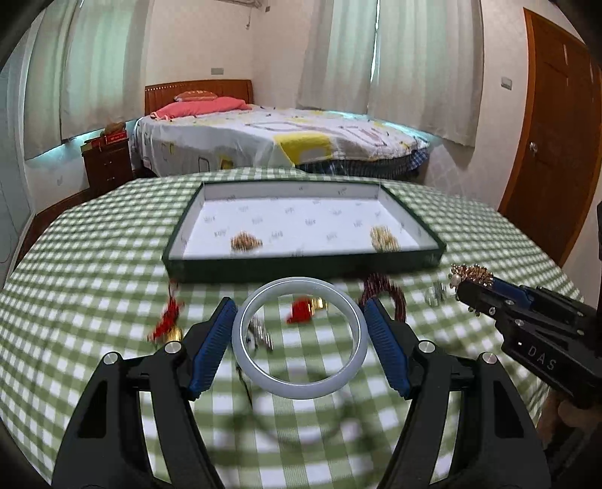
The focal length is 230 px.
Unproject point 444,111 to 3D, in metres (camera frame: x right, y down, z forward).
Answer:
(1.021, -0.935, 1.219)

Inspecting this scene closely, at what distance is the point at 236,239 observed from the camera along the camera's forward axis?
27.7cm

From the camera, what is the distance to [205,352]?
7.5cm

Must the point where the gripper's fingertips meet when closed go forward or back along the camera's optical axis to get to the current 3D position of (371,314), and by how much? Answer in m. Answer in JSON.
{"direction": "back", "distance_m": 0.020}

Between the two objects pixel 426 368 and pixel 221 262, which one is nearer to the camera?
pixel 426 368

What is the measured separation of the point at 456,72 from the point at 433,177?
2.854ft

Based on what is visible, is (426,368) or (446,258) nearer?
(426,368)

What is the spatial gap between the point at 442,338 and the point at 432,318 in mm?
27

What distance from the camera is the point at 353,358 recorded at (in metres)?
0.101

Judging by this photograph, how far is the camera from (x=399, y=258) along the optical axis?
0.247m

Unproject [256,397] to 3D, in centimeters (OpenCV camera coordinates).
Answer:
(-3.2, 11.1, 13.7)

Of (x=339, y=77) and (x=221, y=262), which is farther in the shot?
(x=339, y=77)

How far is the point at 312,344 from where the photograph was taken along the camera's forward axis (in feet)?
0.591

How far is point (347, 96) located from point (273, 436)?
83.03 inches

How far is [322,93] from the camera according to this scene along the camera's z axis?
1.797m

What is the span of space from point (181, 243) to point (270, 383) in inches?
8.60

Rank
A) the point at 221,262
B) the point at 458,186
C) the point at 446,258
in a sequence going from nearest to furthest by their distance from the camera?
the point at 221,262 → the point at 446,258 → the point at 458,186

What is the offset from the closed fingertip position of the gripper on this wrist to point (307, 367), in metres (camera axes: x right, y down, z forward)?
(0.005, 0.062, 0.031)

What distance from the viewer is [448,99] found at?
3.770 feet

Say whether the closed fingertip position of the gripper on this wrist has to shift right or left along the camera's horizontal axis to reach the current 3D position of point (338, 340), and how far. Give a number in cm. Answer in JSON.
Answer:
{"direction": "right", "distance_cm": 3.2}

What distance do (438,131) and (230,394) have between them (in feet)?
6.104

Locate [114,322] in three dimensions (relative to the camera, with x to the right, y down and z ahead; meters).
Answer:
(-0.184, 0.079, 0.163)

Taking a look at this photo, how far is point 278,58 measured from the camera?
2.003 metres

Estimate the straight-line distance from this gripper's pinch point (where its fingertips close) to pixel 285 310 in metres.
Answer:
0.084

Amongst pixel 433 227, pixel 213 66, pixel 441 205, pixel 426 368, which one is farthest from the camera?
pixel 213 66

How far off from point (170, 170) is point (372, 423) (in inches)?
54.94

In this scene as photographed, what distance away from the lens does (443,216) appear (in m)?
0.417
